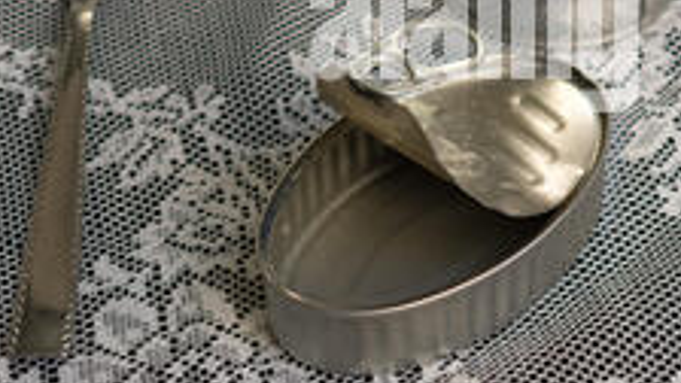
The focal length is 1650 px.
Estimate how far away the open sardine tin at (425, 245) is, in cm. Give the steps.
Edges: (260, 223), (596, 223)
True span ≈ 11.0 cm
Apparent span = 596 - 260 = 336 px
Depth = focal length * true span / apparent span = 1650 * 11.0 / 336 = 54.0 cm
